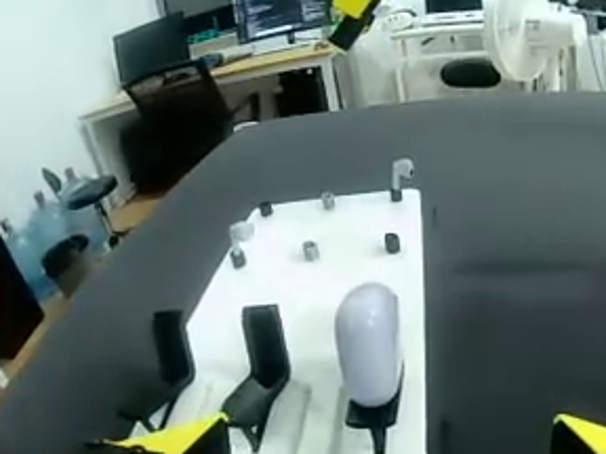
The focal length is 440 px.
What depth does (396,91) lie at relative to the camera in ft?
8.622

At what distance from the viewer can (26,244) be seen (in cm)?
199.6

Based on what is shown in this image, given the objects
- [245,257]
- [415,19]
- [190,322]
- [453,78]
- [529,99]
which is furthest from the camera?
[415,19]

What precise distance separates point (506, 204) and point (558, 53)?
0.969 metres

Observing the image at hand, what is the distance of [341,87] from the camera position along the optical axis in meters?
2.524

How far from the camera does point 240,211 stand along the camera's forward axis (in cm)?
45.2

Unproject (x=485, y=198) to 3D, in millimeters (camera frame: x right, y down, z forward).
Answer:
(156, -26, 359)

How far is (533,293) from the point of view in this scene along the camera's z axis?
9.51 inches

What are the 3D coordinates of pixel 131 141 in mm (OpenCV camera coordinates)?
(-1237, -609, 2962)

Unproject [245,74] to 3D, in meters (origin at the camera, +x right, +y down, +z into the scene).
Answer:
(-0.320, -0.785, 2.197)

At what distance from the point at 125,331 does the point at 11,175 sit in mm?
2342

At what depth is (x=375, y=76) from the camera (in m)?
2.653

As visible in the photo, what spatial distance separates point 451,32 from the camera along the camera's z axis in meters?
2.009

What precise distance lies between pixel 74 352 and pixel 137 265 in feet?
0.384

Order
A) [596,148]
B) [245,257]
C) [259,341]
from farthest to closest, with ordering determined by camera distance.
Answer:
[596,148] → [245,257] → [259,341]

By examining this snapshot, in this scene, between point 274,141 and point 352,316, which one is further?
point 274,141

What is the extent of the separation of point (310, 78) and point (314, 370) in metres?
2.299

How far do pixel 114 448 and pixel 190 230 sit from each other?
0.378m

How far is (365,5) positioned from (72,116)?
2.790m

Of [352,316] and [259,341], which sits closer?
[352,316]

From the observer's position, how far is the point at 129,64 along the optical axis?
271.6 cm

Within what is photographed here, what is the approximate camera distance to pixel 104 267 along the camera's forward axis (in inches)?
16.75

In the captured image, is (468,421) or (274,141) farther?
(274,141)
